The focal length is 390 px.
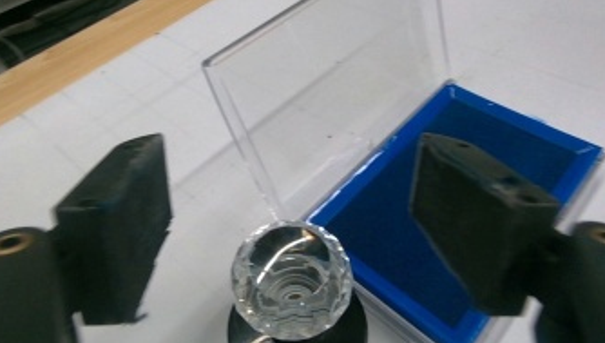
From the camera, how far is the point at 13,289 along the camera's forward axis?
57mm

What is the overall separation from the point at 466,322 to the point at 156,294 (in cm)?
13.2

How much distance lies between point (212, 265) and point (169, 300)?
25mm

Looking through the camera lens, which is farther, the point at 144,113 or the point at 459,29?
the point at 459,29

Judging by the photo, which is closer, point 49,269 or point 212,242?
point 49,269

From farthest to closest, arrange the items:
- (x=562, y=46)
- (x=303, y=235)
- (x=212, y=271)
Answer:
(x=562, y=46), (x=212, y=271), (x=303, y=235)

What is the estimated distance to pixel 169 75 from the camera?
0.28 metres

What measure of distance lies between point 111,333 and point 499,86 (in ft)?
0.85

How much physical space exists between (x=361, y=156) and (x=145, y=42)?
0.667ft

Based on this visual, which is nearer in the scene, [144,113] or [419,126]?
[419,126]

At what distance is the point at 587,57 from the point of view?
0.901ft

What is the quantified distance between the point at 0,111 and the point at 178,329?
252 mm

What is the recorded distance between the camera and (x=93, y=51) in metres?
0.34

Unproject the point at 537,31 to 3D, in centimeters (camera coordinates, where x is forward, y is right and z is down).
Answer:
(29.5, 16.5, -9.9)

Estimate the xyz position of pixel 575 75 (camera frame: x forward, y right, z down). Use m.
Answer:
(0.264, 0.172, -0.060)

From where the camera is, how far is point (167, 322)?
168 mm

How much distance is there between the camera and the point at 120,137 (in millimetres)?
243

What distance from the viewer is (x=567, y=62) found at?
27.2cm

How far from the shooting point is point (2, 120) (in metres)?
0.28

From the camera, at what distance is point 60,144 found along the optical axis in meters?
0.24

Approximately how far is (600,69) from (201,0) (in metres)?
0.33

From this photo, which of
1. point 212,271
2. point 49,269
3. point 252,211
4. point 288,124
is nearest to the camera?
point 49,269

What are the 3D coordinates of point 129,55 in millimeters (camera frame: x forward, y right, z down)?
(300, -135, -91)
